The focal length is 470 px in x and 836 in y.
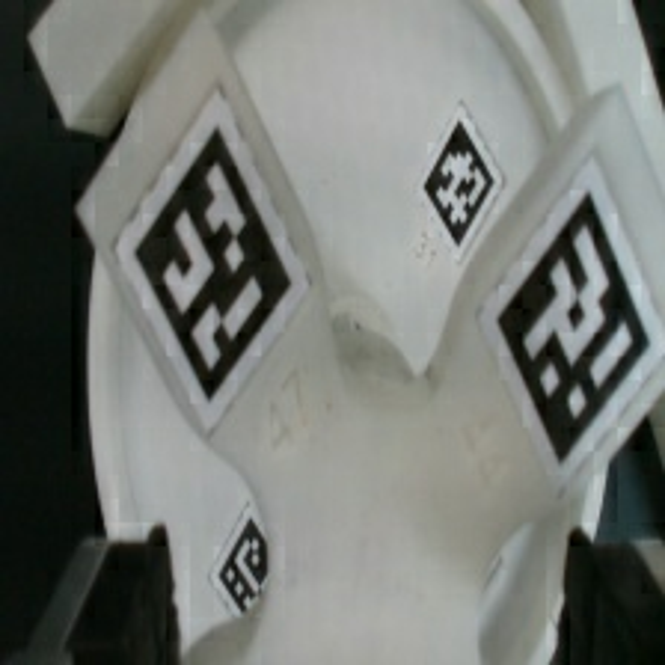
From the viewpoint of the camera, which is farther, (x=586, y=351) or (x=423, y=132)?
(x=423, y=132)

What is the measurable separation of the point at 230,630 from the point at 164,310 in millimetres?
39

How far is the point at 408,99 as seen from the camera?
0.605 ft

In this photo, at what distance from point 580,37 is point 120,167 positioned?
14.9 cm

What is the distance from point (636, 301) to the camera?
7.9 cm

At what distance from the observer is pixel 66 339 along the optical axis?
7.62 inches

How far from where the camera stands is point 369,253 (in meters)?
0.190

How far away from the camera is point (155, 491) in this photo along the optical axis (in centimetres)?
19.6

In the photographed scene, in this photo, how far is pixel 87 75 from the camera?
15.6cm

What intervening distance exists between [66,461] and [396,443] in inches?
6.75

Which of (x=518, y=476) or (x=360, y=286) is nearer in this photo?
(x=518, y=476)

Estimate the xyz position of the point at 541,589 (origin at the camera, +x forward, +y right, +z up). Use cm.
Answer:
(19.8, 8.6, -6.2)

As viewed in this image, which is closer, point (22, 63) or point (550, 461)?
point (550, 461)

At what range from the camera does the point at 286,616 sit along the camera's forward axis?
0.084 m

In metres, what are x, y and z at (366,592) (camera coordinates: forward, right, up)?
(0.083, 0.005, -0.026)

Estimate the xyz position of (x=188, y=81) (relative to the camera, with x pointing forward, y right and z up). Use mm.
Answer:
(76, -24, 22)

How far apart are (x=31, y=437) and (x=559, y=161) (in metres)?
0.207

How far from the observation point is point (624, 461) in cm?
20.2

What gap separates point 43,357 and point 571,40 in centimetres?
21.3

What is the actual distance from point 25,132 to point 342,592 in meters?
0.176

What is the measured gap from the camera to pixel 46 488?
198 mm
